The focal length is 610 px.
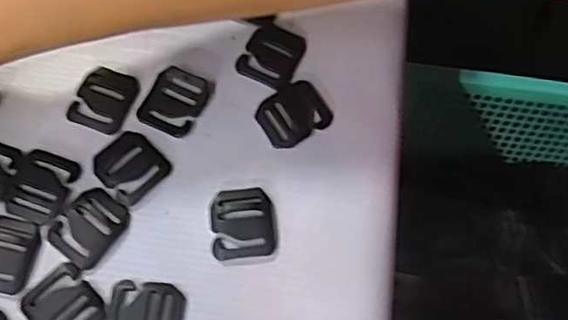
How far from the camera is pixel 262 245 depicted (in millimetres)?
295

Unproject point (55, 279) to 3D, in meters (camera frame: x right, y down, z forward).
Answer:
(-0.108, 0.057, 0.292)

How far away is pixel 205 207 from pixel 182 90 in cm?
6.5

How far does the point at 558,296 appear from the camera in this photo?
16.74 inches

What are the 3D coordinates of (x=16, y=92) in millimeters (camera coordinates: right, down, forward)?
(-143, -36, 330)

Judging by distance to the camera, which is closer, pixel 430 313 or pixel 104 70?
pixel 104 70

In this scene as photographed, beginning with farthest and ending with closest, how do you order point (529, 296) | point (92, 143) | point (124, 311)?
1. point (529, 296)
2. point (92, 143)
3. point (124, 311)

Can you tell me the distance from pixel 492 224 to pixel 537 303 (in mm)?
62

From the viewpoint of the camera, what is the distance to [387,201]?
0.302 meters

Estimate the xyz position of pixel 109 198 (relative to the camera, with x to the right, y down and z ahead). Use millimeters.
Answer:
(-87, 19, 306)

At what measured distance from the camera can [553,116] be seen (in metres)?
0.433

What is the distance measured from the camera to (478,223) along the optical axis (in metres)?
0.442

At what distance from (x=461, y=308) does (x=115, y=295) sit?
24.8 centimetres

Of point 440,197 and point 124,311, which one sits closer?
point 124,311

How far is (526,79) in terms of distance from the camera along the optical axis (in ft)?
1.347

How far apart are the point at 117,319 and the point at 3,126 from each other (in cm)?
12.2

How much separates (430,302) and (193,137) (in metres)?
0.218

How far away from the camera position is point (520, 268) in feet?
1.418

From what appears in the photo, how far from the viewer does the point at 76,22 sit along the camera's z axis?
0.874 ft

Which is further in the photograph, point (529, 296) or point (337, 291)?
point (529, 296)

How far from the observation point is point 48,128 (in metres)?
0.322

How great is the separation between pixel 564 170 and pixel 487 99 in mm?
110

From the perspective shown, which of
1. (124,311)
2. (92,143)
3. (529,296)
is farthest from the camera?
(529,296)
